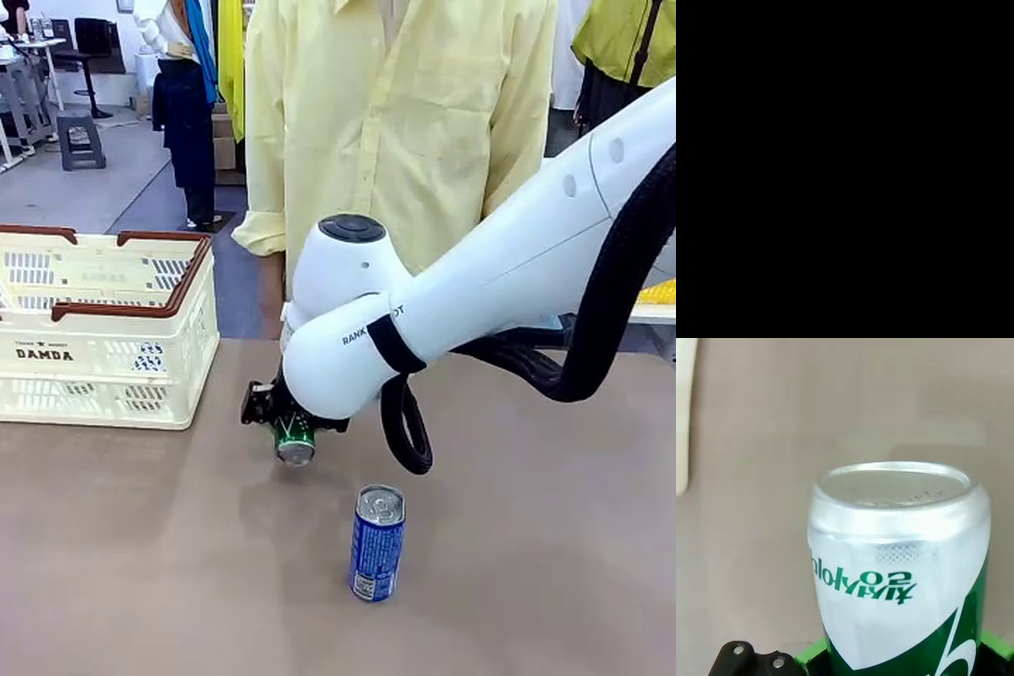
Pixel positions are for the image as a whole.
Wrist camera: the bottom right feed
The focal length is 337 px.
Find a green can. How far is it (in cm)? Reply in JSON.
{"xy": [900, 570], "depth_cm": 7.3}
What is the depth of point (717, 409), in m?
0.172
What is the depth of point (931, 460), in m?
0.147
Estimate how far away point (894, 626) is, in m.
0.077
